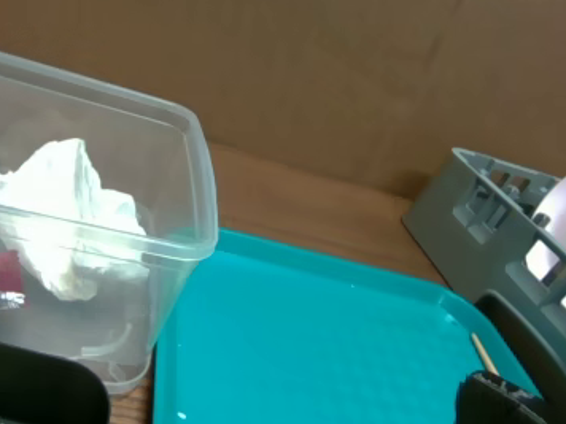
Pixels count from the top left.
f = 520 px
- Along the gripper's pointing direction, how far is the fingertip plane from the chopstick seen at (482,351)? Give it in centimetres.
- 26.7 centimetres
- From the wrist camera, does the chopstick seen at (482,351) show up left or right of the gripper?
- right
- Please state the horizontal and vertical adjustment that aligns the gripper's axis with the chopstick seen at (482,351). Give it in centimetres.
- 22.8 centimetres to the right; 22.7 centimetres down
